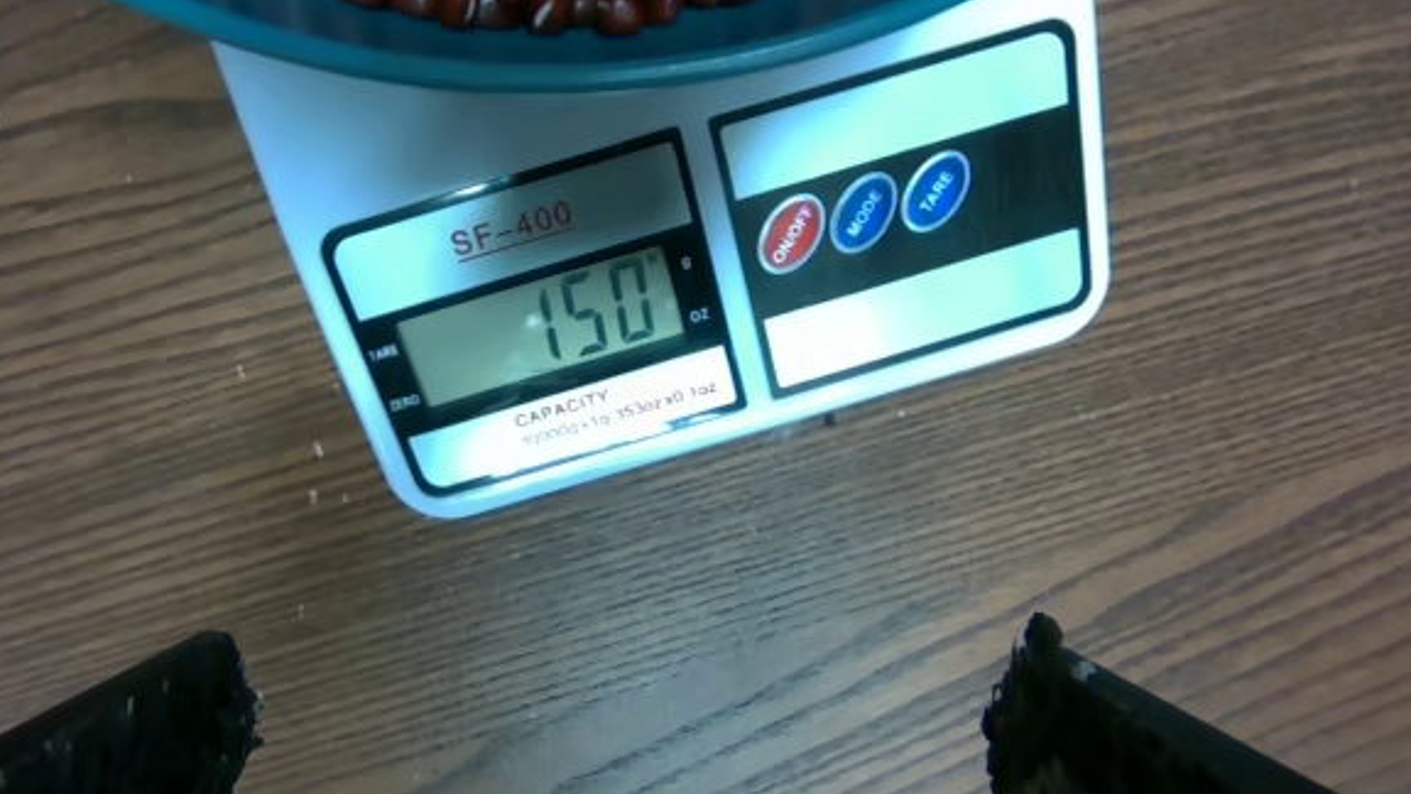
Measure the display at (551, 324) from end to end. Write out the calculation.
Physical span: about 5.2 cm
Edges: (413, 365), (671, 289)
Span in pixels = sqrt((671 - 413)^2 + (365 - 289)^2) = 269 px
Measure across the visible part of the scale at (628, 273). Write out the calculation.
Physical span: about 15.4 cm
Edges: (305, 284), (1104, 199)
Span in pixels = sqrt((1104 - 305)^2 + (284 - 199)^2) = 804 px
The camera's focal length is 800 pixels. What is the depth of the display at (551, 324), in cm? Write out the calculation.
Distance from the camera = focal length * physical span / span in pixels = 800 * 5.2 / 269 = 15.5 cm
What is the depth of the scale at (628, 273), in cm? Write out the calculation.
Distance from the camera = focal length * physical span / span in pixels = 800 * 15.4 / 804 = 15.3 cm
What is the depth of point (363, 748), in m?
0.191
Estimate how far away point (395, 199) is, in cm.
14.3
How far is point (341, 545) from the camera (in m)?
0.179
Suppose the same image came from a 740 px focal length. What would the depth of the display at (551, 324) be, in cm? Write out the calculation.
Distance from the camera = focal length * physical span / span in pixels = 740 * 5.2 / 269 = 14.3 cm
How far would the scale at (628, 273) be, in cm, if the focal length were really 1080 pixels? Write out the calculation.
Distance from the camera = focal length * physical span / span in pixels = 1080 * 15.4 / 804 = 20.7 cm
